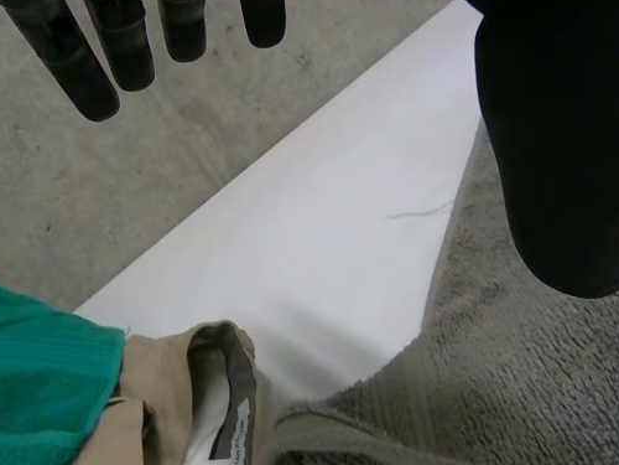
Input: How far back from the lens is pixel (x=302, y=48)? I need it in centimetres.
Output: 71.2 cm.
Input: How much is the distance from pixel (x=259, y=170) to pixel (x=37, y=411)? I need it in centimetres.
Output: 40.8 cm.
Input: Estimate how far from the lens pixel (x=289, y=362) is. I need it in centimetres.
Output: 29.6 cm.
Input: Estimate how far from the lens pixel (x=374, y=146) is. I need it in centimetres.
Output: 49.2 cm.
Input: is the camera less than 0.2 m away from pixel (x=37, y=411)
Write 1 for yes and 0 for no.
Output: 0
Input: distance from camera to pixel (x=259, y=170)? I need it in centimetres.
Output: 62.7 cm.
